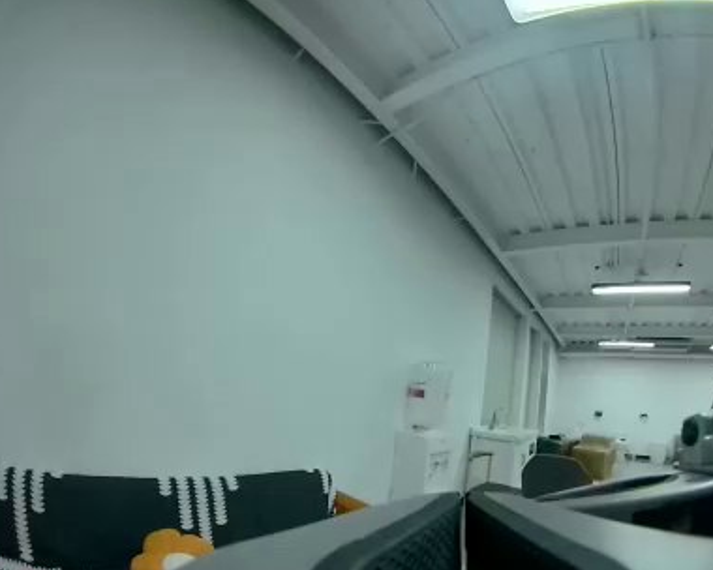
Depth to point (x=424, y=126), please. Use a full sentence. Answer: The depth of point (x=424, y=126) is 1989 mm.
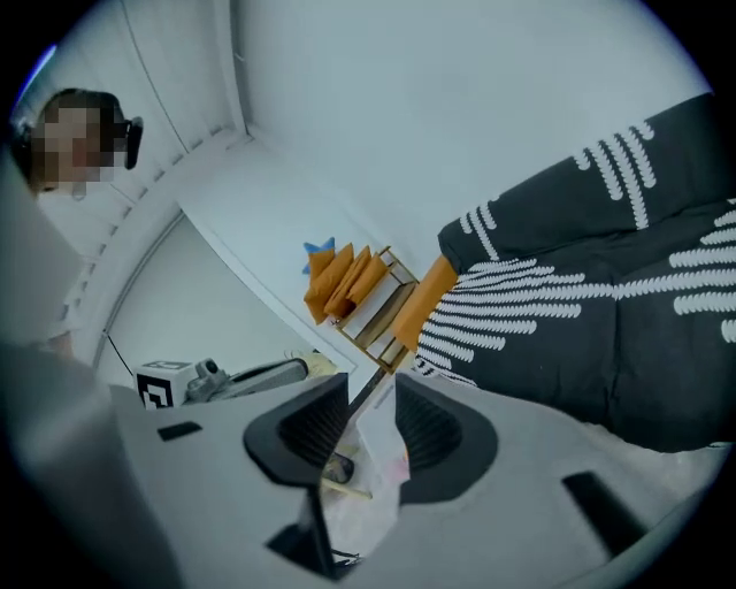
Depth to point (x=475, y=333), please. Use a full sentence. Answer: The depth of point (x=475, y=333) is 599 mm.
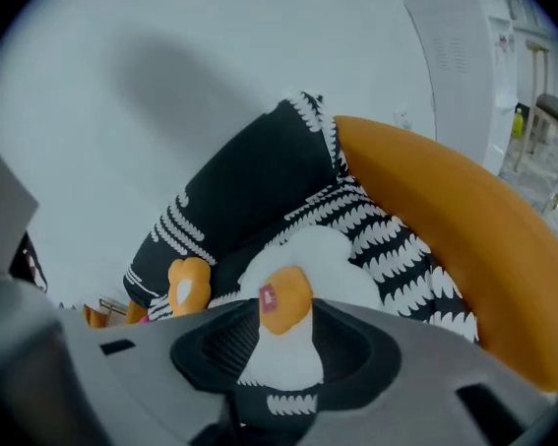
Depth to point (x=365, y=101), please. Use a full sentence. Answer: The depth of point (x=365, y=101) is 369 mm.
